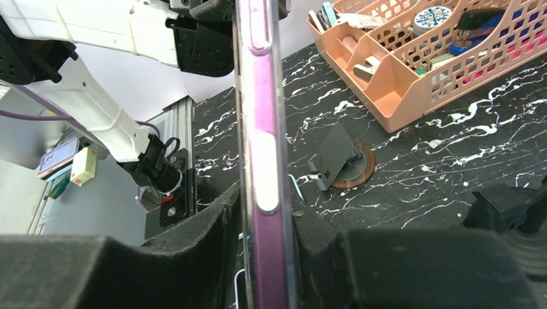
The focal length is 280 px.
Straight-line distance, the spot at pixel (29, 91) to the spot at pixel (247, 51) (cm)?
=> 88.3 centimetres
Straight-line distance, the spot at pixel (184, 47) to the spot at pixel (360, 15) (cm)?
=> 40.9 centimetres
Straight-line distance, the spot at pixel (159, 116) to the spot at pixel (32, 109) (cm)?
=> 37.4 centimetres
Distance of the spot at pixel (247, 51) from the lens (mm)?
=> 76 millimetres
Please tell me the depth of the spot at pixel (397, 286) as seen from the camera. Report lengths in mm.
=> 30 millimetres
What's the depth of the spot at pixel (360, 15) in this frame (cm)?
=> 55.2 centimetres
